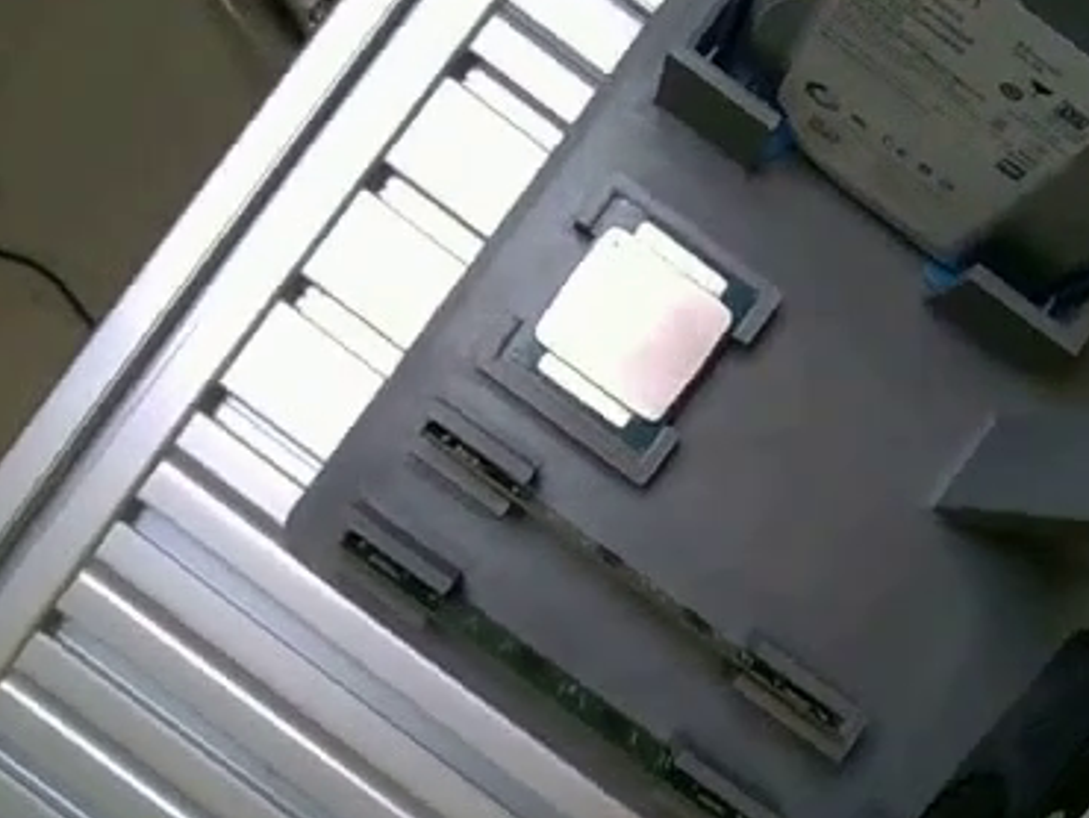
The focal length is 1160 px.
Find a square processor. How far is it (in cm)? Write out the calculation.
Location: (637, 322)
Edges: (571, 274), (704, 366)
Span in the image = √((704 - 571)² + (366 - 274)²) = 162 px
True span ≈ 4.3 cm
Depth = focal length · true span / span in the image = 1160 · 4.3 / 162 = 30.8 cm
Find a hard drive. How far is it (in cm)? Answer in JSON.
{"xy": [1063, 57], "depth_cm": 20.5}
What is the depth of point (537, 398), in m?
0.312
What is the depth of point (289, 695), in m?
0.336
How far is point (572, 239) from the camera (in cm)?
32.2
